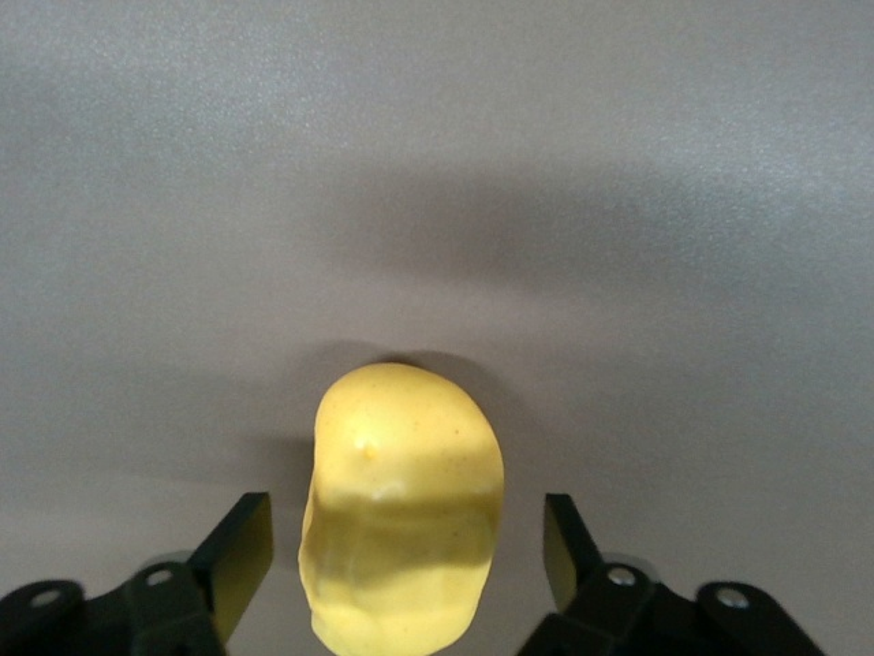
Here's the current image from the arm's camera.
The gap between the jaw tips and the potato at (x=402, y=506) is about 4 centimetres.
